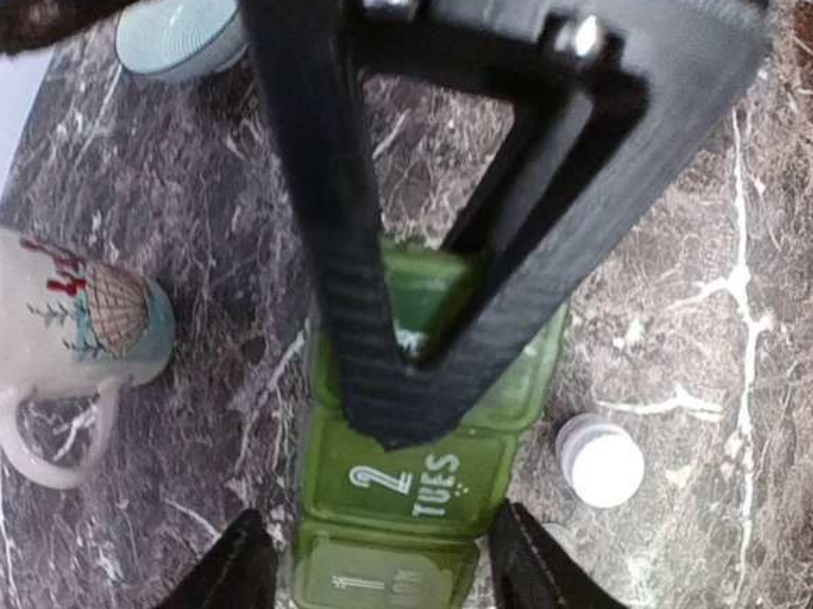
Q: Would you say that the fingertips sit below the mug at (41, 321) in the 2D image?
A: Yes
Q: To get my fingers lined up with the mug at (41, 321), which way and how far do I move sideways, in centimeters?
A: Left by 15.0 cm
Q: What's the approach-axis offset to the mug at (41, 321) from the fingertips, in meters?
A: ~0.091 m
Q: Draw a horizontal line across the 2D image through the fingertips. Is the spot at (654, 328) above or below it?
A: Above
